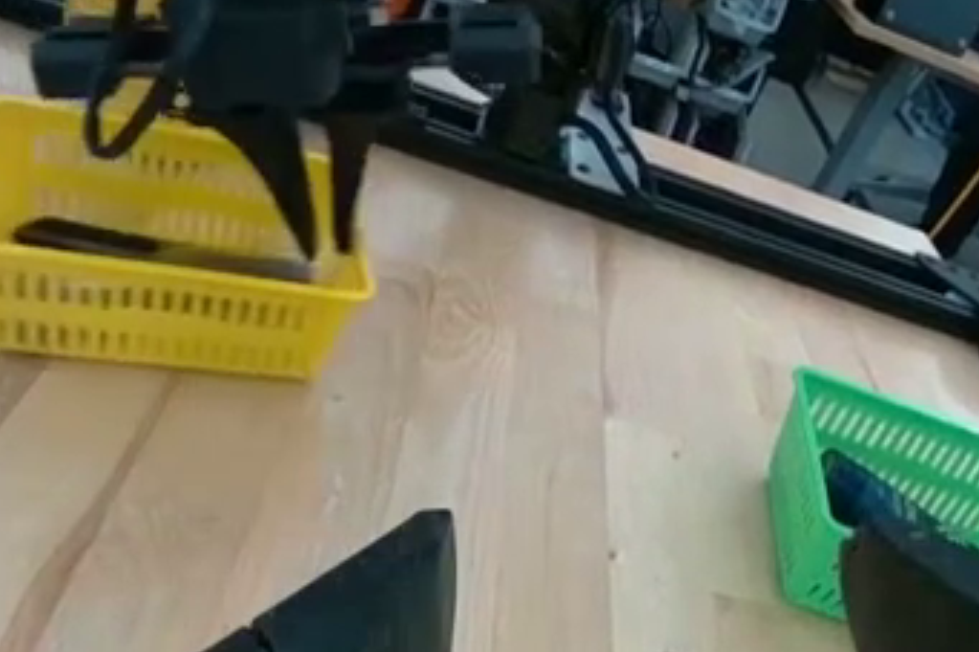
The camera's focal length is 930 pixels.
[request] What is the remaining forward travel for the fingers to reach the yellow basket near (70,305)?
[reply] 9.3 inches along the approach axis.
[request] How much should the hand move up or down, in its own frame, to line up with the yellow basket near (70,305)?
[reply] Shift 1.4 inches down.
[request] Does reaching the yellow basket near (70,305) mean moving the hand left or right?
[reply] Left.
